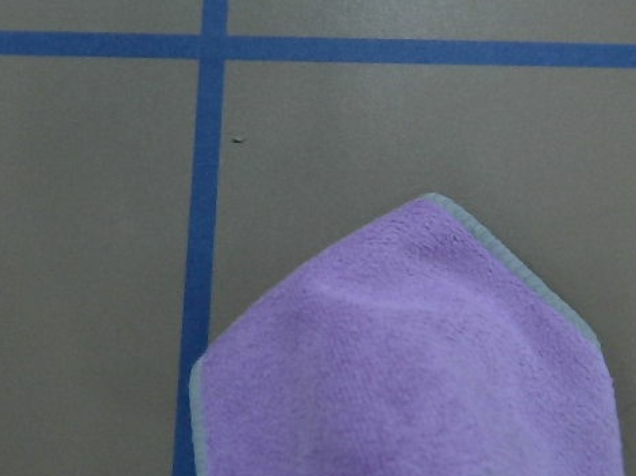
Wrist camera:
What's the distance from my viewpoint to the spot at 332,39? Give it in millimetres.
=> Roughly 246 mm
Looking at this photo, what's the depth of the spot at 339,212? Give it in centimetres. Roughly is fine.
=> Roughly 24 cm
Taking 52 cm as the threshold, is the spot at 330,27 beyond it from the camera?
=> No
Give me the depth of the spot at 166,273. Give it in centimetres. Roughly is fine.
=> Roughly 24 cm
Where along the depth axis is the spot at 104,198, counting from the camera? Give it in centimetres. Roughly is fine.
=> Roughly 24 cm
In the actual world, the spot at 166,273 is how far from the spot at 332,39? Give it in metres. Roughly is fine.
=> Roughly 0.11 m
